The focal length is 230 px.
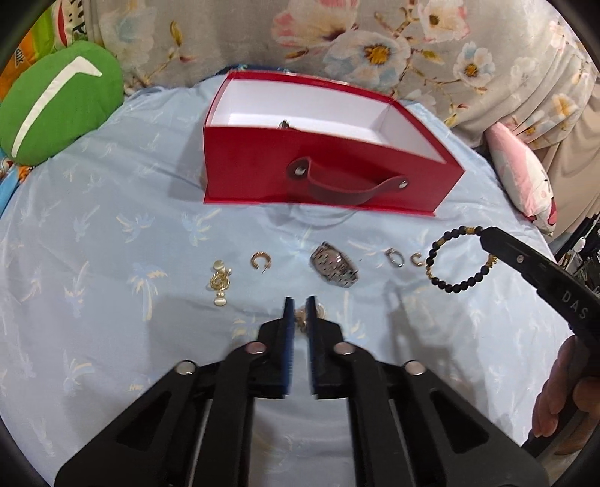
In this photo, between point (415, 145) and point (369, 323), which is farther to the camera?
point (415, 145)

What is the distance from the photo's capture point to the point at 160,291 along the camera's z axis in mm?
170

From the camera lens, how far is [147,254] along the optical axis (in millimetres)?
186

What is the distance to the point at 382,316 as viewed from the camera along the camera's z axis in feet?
0.65

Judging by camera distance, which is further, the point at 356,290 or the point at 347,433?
the point at 356,290

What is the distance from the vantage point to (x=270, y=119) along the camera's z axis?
0.38 metres

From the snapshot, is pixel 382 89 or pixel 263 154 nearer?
pixel 263 154

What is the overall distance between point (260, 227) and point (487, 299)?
1.041ft

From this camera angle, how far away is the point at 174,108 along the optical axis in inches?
13.71

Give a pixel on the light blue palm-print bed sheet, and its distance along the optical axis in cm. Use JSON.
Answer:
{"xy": [113, 232], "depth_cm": 18.8}

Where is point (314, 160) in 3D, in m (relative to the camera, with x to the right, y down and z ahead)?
(0.015, -0.081, 0.218)

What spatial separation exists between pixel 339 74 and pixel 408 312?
0.56m

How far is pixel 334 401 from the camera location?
14.7 centimetres

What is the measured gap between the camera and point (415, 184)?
0.26 metres

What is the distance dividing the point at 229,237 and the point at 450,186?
296 mm

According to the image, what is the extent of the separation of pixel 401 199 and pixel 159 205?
0.975 ft

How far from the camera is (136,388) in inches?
4.59

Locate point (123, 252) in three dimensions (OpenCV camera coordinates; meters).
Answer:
(-0.175, 0.009, 0.180)
